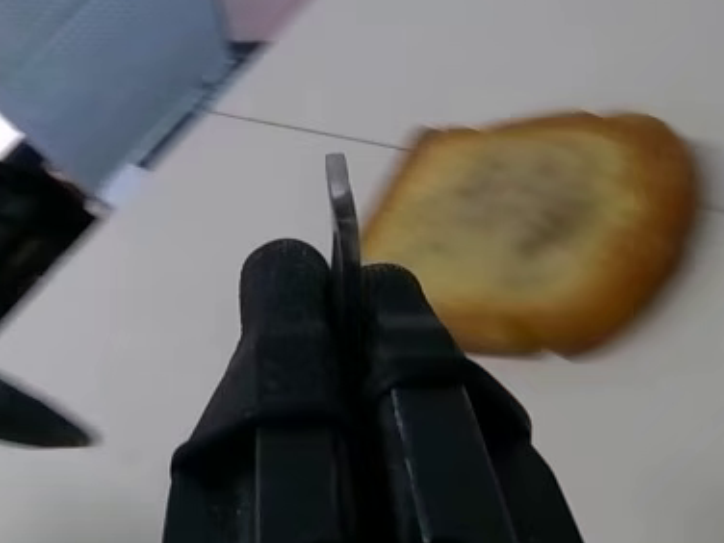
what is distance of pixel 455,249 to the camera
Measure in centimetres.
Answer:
Around 31.5 cm
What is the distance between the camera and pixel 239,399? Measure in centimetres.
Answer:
Around 6.7 cm
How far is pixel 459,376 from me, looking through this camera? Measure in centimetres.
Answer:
Around 7.2 cm
